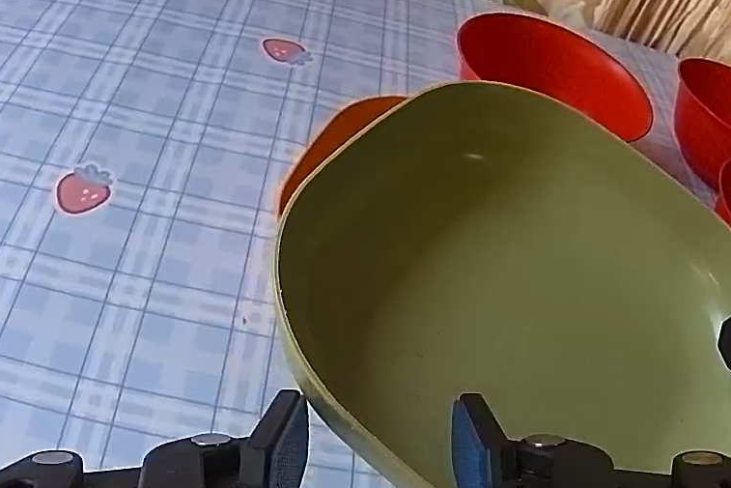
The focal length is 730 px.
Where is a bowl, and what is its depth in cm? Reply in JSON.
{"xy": [517, 48], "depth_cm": 40.2}
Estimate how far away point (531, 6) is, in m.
0.626
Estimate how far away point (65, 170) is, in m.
0.295
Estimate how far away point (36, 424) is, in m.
0.216
